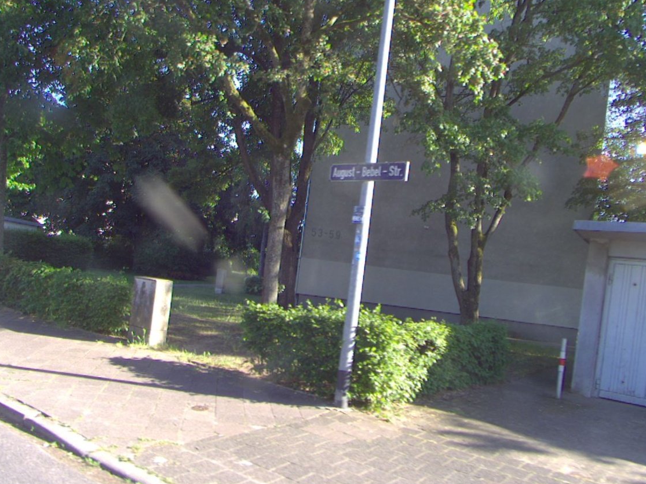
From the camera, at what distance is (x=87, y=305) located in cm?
966

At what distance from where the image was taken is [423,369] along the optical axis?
7.47 m

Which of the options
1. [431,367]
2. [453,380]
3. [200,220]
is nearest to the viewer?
[431,367]

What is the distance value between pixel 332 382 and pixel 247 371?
161cm

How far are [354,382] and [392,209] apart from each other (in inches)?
613

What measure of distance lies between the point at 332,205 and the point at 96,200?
24.3 metres

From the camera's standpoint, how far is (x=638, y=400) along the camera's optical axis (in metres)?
9.28

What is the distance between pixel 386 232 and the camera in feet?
71.8

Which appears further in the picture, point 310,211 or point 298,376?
point 310,211

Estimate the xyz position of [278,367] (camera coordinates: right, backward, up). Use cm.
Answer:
(-57, -720, -154)

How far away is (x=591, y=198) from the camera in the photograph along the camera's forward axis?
21.6 m

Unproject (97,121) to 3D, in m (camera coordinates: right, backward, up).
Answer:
(-6.16, -15.58, 3.16)

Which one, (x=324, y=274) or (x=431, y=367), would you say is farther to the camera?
(x=324, y=274)

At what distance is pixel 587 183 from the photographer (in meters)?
19.6

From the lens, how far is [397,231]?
21.9m

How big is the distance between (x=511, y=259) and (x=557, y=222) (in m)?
2.10

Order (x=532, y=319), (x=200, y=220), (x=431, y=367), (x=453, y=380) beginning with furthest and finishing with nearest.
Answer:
(x=200, y=220) → (x=532, y=319) → (x=453, y=380) → (x=431, y=367)

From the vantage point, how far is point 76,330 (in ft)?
31.7

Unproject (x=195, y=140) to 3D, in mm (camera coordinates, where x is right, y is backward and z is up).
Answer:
(-3640, -16321, 2767)

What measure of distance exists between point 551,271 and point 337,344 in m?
16.9

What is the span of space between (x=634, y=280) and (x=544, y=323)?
12335 millimetres

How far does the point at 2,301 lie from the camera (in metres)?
11.7

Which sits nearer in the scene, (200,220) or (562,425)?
(562,425)
